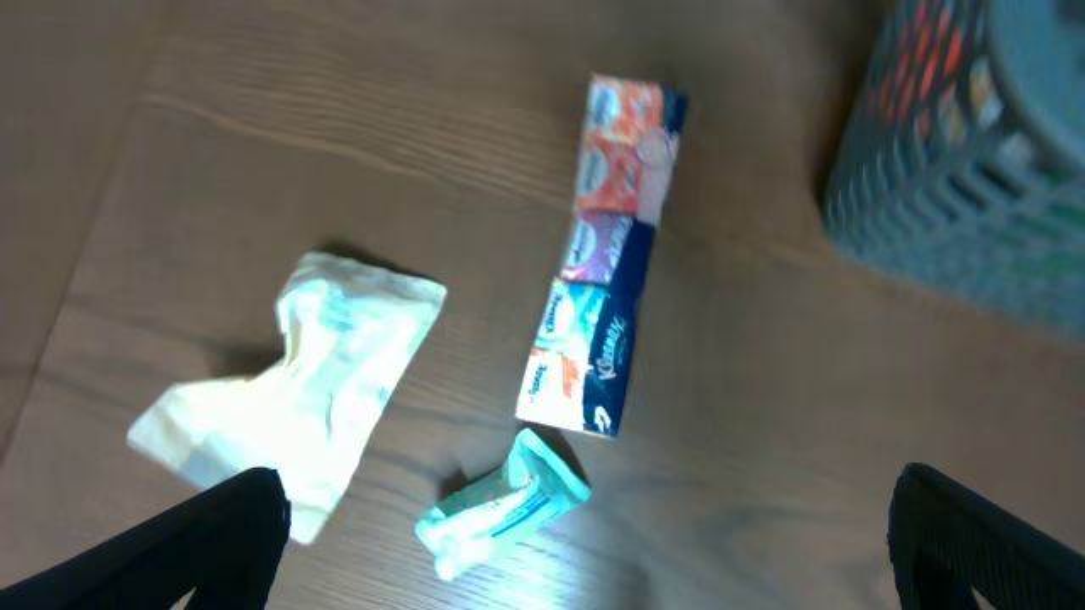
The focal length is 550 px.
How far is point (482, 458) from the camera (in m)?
0.446
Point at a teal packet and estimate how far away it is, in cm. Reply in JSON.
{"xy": [506, 505], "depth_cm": 38.9}
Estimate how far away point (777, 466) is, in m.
0.429
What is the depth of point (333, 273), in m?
0.427
